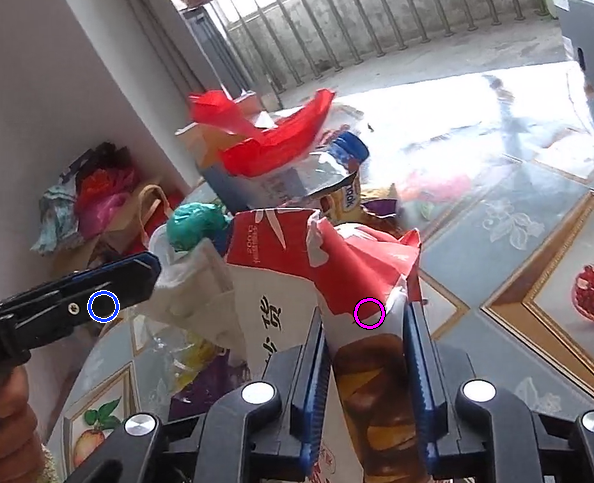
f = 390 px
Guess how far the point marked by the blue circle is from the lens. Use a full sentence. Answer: The depth of the point marked by the blue circle is 162 millimetres.
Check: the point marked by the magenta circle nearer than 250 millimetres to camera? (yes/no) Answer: yes
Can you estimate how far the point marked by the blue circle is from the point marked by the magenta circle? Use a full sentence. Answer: Between the point marked by the magenta circle and the point marked by the blue circle, the distance is 120 millimetres.
